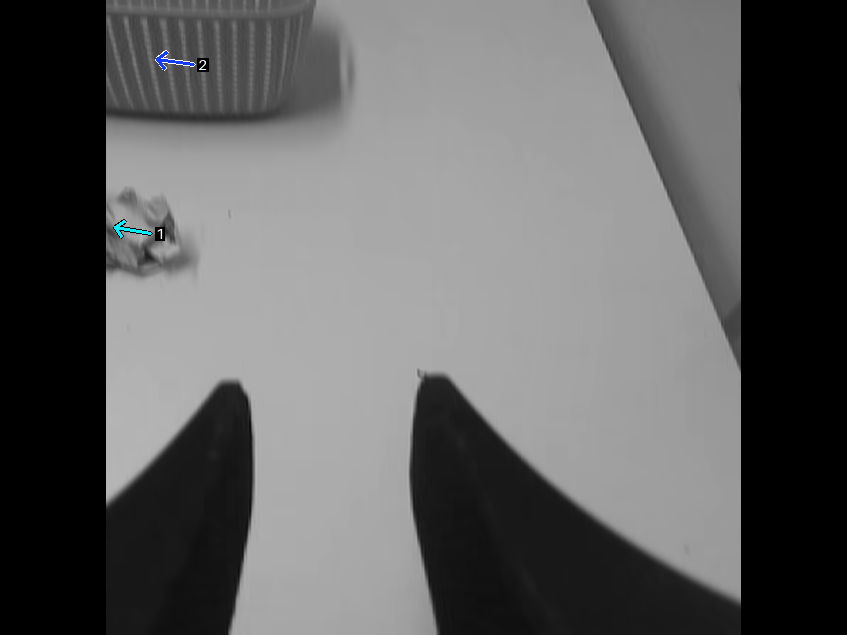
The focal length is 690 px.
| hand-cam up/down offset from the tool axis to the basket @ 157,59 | up: 20 mm |
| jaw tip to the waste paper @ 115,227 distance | 325 mm |
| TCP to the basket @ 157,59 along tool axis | 381 mm |
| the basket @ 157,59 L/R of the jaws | left |
